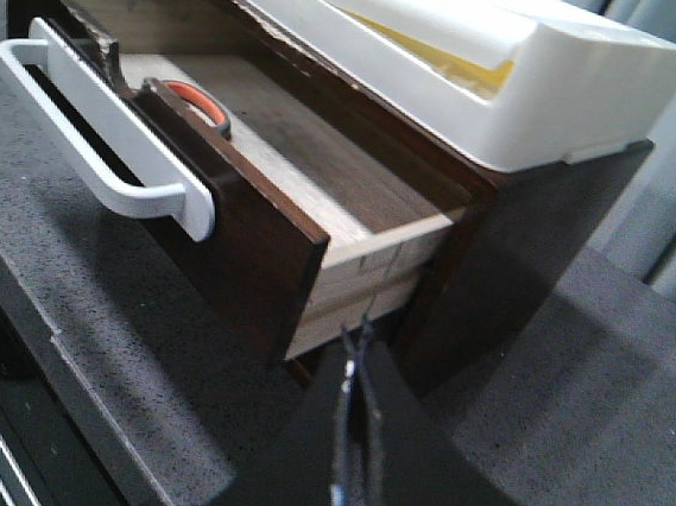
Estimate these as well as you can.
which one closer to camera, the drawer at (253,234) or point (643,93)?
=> The nearer one is the drawer at (253,234).
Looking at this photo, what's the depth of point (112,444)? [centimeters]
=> Looks like 36.0 centimeters.
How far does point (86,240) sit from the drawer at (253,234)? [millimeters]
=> It's about 275 millimeters.
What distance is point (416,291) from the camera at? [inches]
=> Estimated at 13.0 inches.
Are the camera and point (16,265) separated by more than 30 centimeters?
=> yes
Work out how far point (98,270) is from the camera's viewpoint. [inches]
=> Maybe 17.7 inches.
